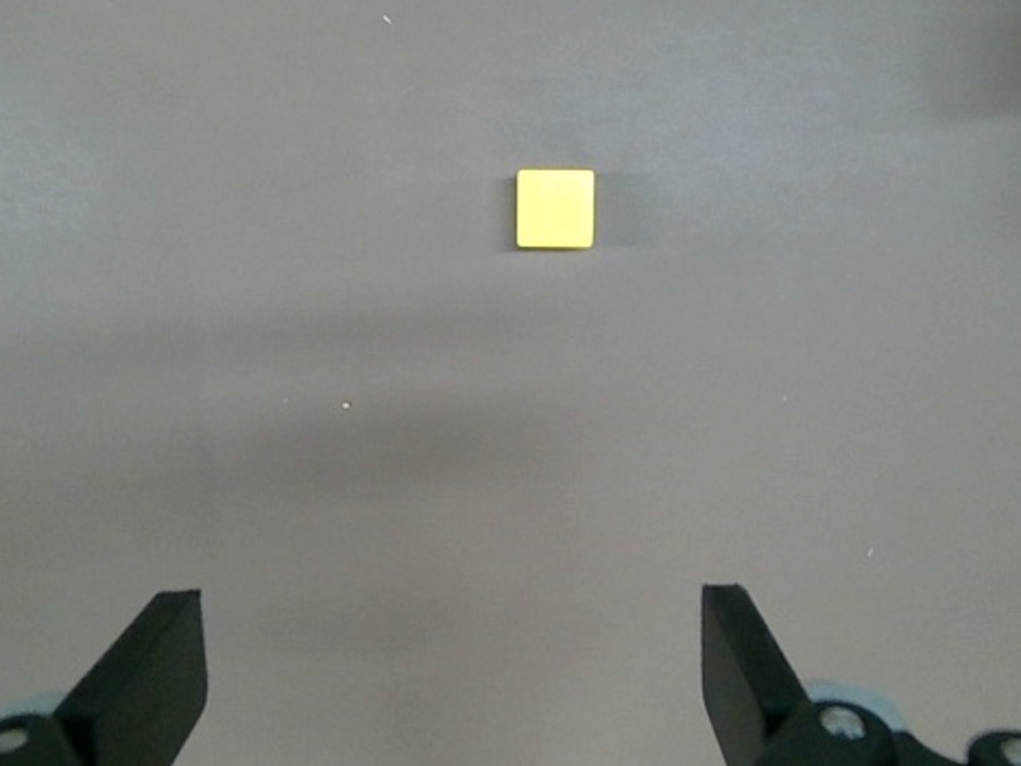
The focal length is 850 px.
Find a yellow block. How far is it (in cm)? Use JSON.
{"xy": [555, 208], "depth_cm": 54.3}
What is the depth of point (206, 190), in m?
0.605
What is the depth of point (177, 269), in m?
0.612
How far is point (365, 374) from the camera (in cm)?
61.1
